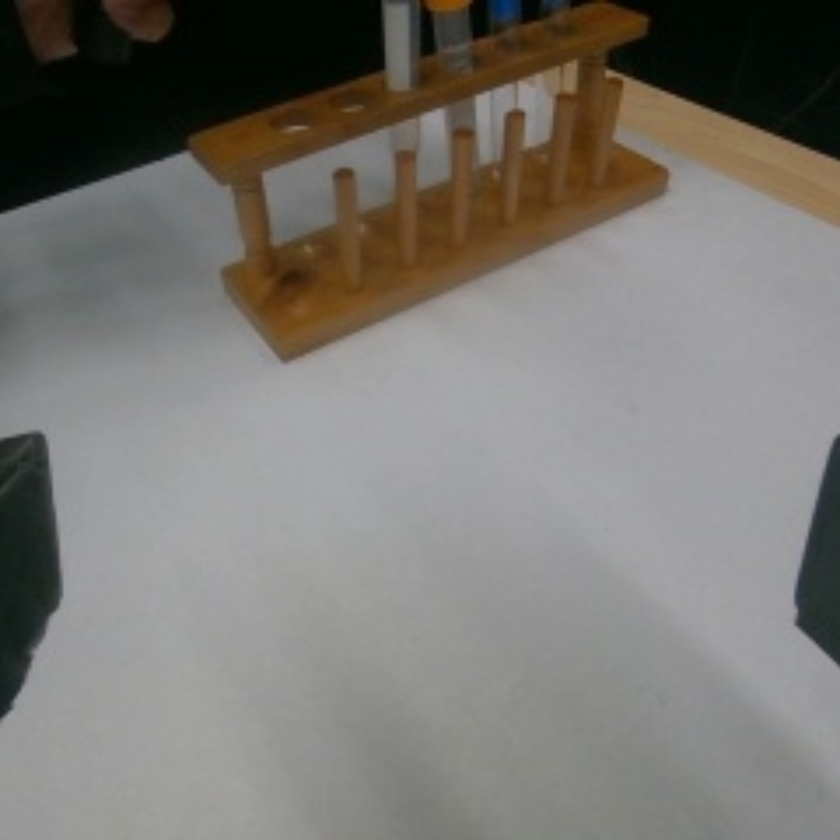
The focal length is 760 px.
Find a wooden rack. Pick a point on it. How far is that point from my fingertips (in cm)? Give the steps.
Where the fingertips would meet: at (408, 477), depth ≈ 11.2 cm
Wooden rack: at (320, 285), depth ≈ 36.1 cm
Forward = object depth - fingertip depth = 36.1 - 11.2 = 24.9 cm
Right of the fingertips ≈ -2.2 cm
Down from the fingertips ≈ -7.3 cm
Total distance = √(forward² + right² + down²) = √(24.9² + (-2.2)² + (-7.3)²) = 26.0 cm
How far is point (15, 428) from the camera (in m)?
0.33
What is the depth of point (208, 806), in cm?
21.9
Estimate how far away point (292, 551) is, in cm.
27.8
